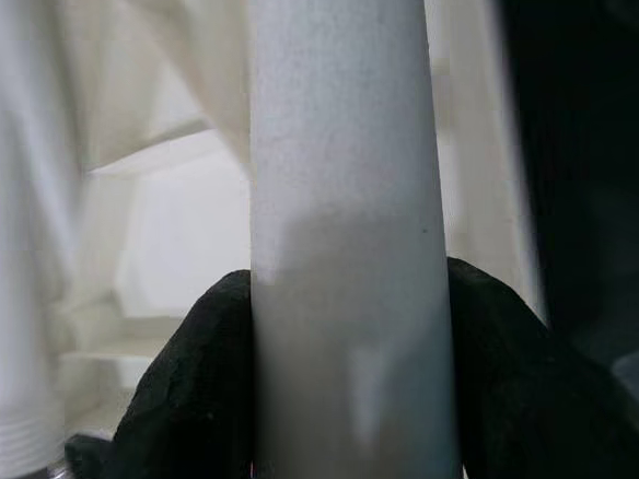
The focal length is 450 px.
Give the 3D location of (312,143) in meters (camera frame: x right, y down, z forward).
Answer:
(-0.001, -0.016, 0.073)

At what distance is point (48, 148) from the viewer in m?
0.228

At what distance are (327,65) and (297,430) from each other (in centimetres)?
5.9

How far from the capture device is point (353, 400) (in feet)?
0.223

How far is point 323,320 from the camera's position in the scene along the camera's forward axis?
70mm

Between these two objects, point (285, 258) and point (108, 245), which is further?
point (108, 245)

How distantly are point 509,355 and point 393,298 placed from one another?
18 millimetres

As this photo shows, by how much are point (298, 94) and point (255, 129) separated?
0.48 inches

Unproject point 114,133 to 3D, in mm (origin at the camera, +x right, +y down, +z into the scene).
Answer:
(-105, -54, 227)

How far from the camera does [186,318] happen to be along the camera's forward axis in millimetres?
80

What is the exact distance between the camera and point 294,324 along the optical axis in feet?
0.236

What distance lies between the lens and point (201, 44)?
188 mm

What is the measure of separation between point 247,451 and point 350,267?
35 millimetres

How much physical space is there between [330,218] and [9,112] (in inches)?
9.61

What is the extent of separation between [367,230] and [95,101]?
21.4cm

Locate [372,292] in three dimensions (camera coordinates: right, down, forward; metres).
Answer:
(0.008, 0.008, 0.070)

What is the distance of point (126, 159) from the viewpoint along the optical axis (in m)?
0.222

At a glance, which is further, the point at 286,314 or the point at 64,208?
the point at 64,208

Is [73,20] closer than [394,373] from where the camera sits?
No

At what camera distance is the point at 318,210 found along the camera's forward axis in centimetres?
7.2

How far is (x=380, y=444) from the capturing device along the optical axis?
6.8cm
